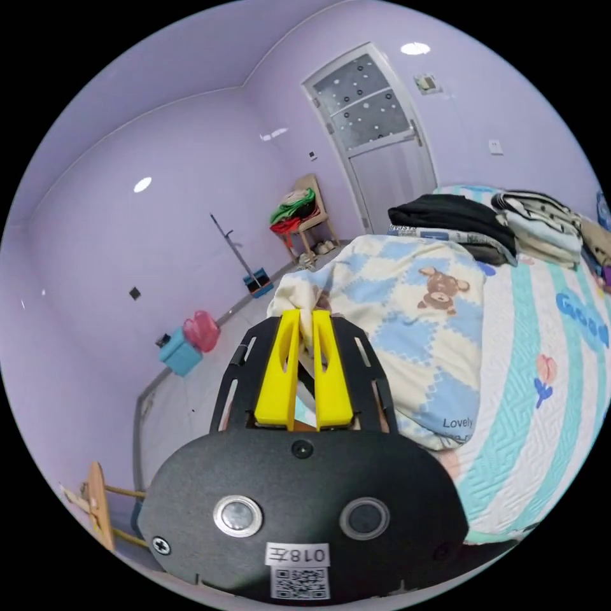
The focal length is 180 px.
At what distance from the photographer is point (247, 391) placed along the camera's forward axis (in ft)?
0.230

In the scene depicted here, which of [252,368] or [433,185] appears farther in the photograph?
[433,185]

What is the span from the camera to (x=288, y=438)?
49mm

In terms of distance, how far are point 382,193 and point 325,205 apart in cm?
95.6

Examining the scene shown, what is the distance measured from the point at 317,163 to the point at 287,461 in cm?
276.7

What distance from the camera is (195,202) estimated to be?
175.5 centimetres

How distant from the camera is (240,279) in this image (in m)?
2.408

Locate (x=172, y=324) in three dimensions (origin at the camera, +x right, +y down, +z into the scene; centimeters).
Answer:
(-176.6, 17.7, 194.8)

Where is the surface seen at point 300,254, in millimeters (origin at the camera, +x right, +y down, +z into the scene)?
(-109, -912, 2803)

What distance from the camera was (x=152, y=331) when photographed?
1.782m

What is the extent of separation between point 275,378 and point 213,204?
2.606m

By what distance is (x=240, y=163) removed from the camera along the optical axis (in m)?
1.904

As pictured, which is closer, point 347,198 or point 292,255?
point 347,198

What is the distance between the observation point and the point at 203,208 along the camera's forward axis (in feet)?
6.032

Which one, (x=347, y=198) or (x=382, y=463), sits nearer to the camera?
(x=382, y=463)

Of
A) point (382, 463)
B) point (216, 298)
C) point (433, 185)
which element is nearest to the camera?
point (382, 463)

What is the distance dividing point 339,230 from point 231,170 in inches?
70.94

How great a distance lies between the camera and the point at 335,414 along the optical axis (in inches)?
2.47

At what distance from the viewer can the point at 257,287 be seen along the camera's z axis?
2.499 metres

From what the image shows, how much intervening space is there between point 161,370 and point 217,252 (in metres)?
1.816

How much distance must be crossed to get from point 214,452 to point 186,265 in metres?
2.472

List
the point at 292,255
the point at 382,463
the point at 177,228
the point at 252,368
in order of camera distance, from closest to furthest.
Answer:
the point at 382,463 < the point at 252,368 < the point at 177,228 < the point at 292,255

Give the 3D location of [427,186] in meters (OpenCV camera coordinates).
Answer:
(1.152, -1.195, 1.233)
